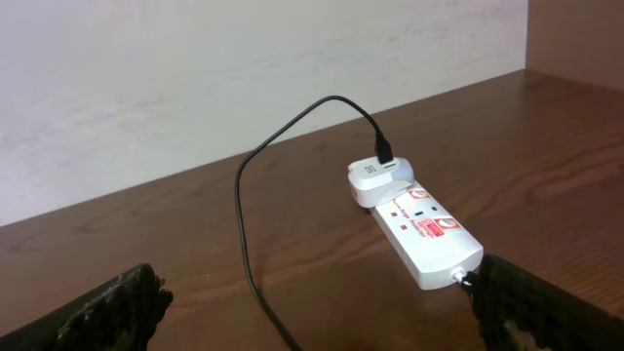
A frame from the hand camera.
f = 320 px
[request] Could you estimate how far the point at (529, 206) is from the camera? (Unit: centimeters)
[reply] 33 centimeters
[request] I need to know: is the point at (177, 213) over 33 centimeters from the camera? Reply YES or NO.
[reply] YES
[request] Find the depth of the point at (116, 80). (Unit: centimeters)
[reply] 51 centimeters
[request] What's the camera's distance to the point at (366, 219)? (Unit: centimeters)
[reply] 37 centimeters
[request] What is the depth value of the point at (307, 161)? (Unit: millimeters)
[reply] 526 millimeters
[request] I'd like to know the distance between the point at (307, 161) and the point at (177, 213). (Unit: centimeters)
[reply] 22 centimeters
